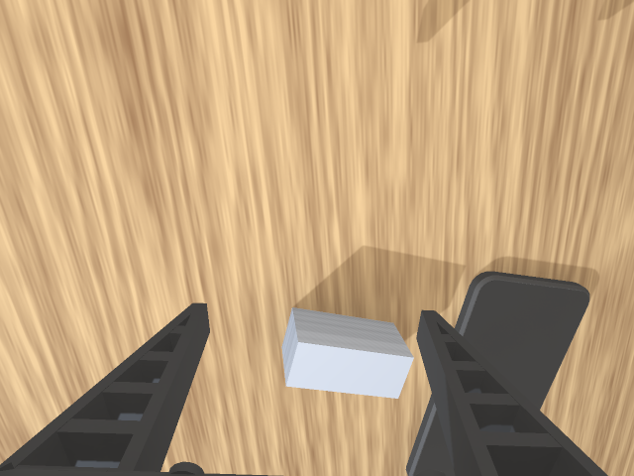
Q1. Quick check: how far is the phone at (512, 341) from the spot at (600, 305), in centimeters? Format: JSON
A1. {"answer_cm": 5.9}

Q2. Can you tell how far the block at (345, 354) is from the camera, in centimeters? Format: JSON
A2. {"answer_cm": 17.8}

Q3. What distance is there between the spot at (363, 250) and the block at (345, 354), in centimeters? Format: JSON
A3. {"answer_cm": 4.9}

